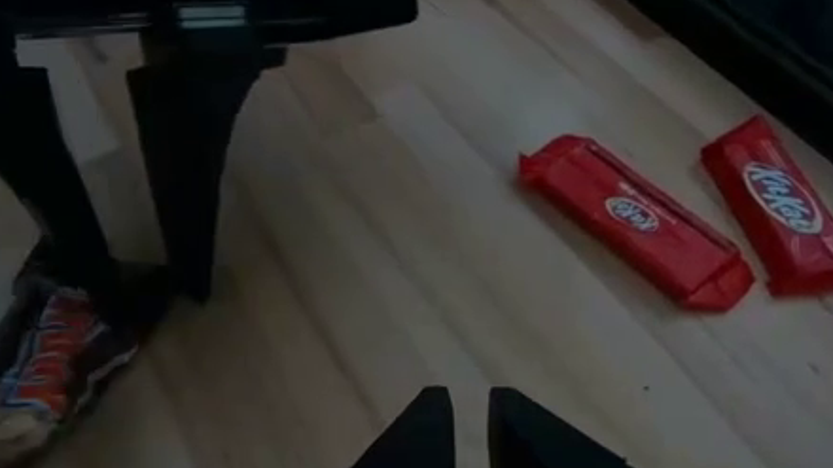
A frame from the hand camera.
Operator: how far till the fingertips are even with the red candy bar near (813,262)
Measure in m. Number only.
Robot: 0.111
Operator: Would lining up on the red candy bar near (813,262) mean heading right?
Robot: yes
